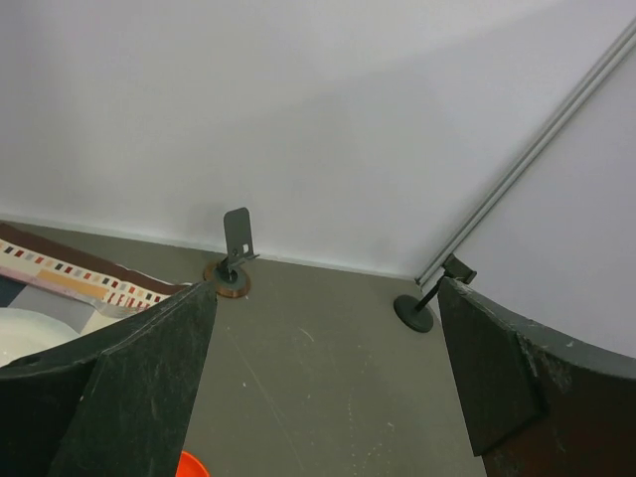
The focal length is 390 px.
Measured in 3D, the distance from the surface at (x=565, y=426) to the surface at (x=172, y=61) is 0.646 m.
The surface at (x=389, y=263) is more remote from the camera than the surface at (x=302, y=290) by 0.242 m.
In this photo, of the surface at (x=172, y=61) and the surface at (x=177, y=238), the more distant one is the surface at (x=177, y=238).
